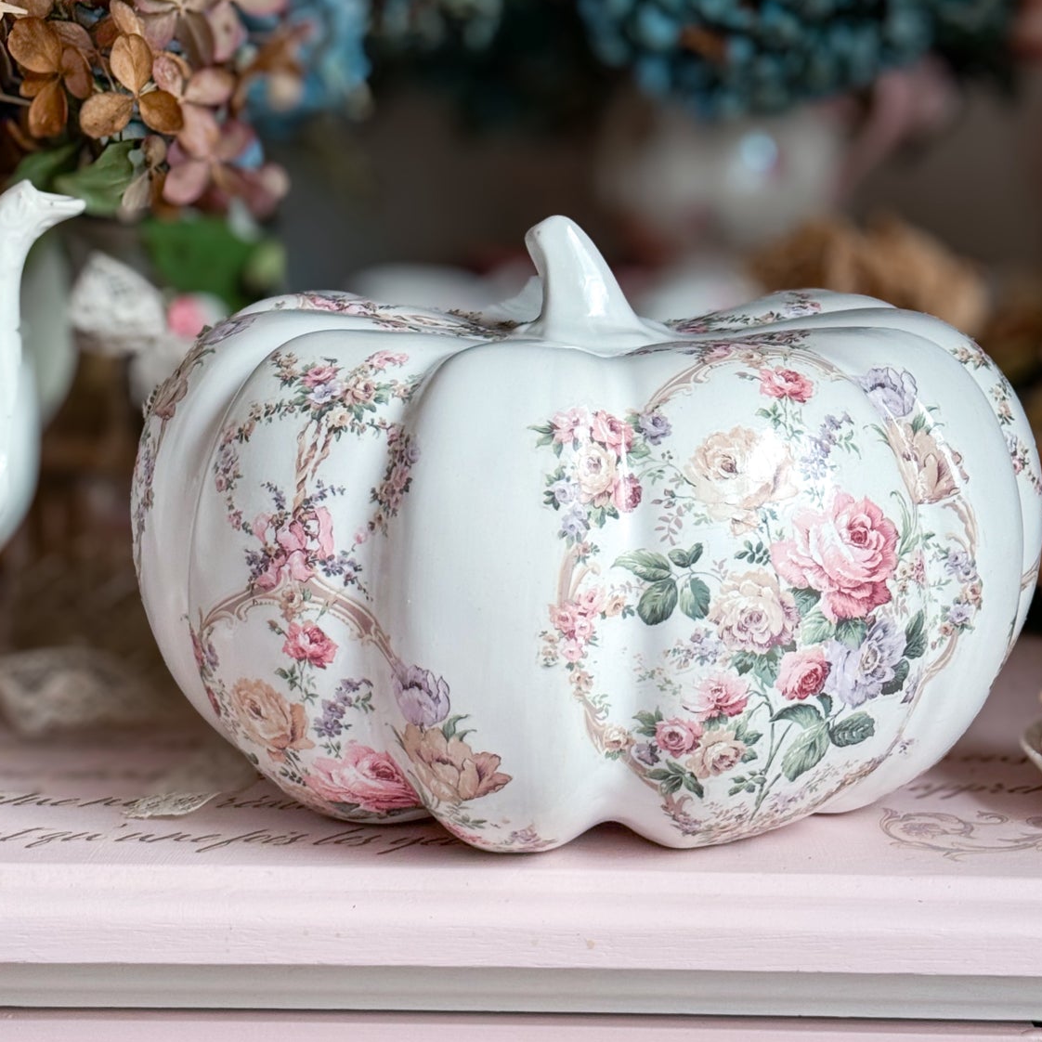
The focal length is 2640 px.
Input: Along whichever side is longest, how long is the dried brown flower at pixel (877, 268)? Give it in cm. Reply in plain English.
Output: It comes to about 7.6 cm.
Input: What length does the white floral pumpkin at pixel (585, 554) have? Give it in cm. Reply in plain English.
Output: Roughly 19.6 cm.
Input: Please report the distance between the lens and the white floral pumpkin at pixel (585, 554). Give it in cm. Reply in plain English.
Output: 56.2 cm from the camera.
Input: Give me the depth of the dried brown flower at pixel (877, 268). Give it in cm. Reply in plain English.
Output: Approximately 85.3 cm.
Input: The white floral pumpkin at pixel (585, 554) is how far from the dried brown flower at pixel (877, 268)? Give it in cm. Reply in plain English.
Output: It's about 32.3 cm.
